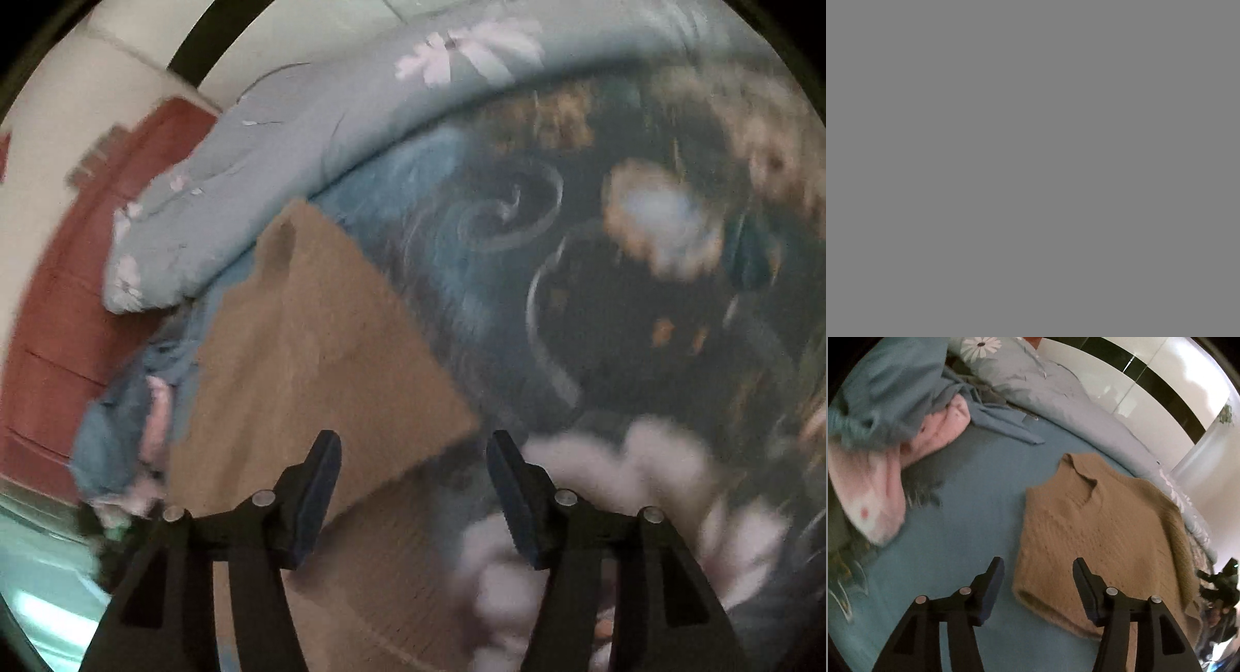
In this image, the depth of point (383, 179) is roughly 30.8 cm.
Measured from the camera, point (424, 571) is 13.5 cm away.
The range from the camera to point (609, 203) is 15.0 cm.
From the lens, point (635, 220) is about 13.6 cm away.
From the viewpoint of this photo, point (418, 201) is 25.6 cm away.
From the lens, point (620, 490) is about 10.0 cm away.
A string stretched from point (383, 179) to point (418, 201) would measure 8.5 cm.
